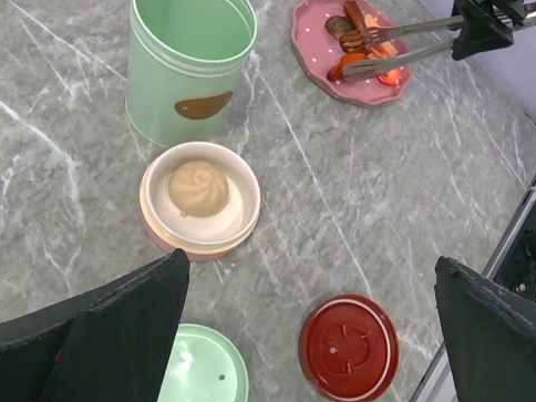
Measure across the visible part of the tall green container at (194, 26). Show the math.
True size ~ 10.1 cm
Edge pixels: (130, 51), (248, 57)
Size in pixels = sqrt((248 - 130)**2 + (57 - 51)**2) = 118 px
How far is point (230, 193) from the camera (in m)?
0.466
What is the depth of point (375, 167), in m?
0.595
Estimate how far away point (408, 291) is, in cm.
54.8
